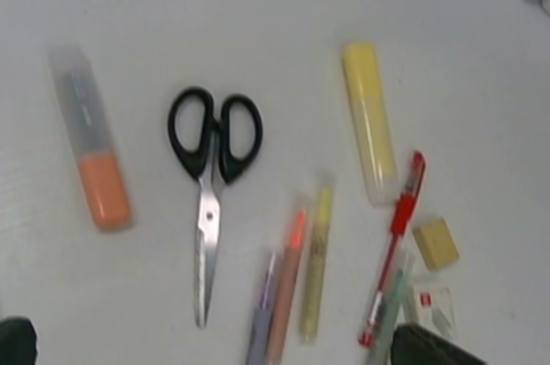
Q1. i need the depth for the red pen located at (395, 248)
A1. 41.5 centimetres

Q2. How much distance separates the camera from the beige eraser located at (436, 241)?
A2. 41.7 centimetres

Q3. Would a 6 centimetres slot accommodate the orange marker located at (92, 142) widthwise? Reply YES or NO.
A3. YES

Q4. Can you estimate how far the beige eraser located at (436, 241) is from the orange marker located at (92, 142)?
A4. 24.3 centimetres

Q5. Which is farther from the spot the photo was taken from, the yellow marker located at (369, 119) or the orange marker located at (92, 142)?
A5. the yellow marker

